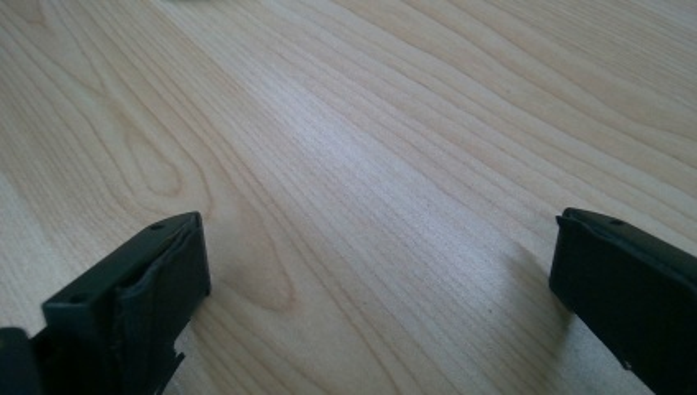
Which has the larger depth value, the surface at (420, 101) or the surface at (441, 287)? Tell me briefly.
Looks like the surface at (420, 101).
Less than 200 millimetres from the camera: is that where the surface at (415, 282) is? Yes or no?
yes
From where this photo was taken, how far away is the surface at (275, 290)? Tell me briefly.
That's 96 millimetres.
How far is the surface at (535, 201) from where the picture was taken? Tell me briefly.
108 millimetres from the camera.
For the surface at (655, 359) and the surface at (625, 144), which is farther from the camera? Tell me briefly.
My answer is the surface at (625, 144).
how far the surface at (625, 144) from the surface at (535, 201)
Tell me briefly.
I'd say 40 millimetres.
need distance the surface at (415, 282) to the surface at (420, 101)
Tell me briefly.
Roughly 63 millimetres in a straight line.
